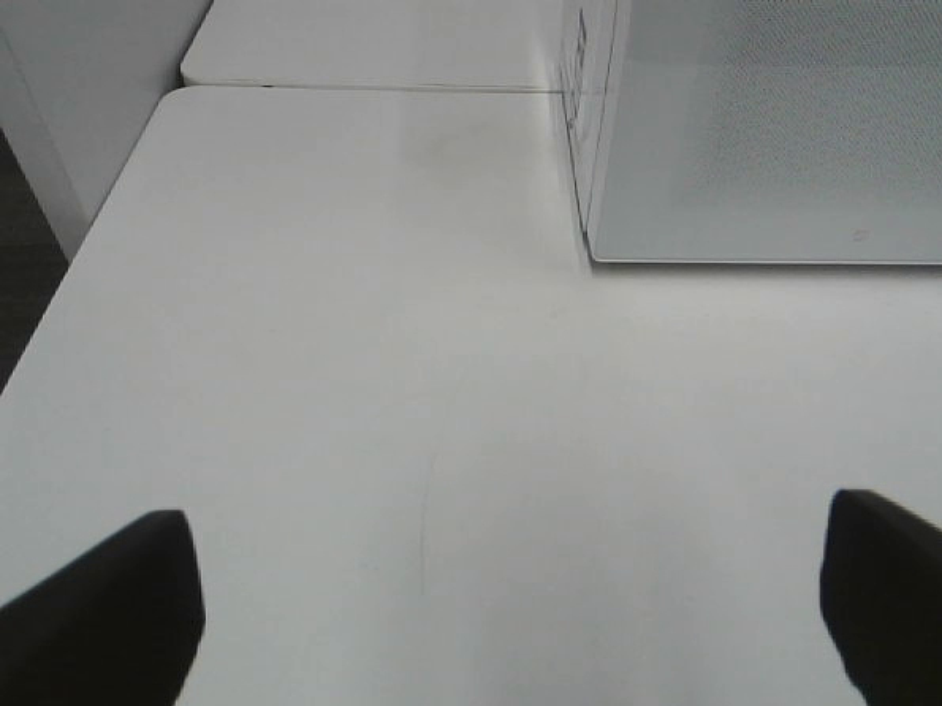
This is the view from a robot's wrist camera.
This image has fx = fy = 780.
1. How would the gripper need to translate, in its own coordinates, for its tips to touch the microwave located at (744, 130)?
The move is 5.7in right, 1.1in up and 14.4in forward.
